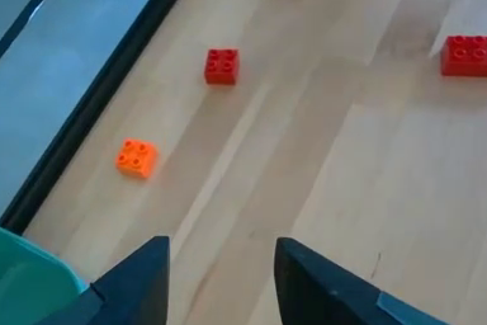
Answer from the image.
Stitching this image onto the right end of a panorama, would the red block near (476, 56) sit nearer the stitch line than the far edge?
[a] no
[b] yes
[a]
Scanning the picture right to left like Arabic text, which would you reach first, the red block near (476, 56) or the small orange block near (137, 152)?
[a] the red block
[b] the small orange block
[a]
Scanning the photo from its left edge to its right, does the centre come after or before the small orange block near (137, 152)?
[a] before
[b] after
[b]
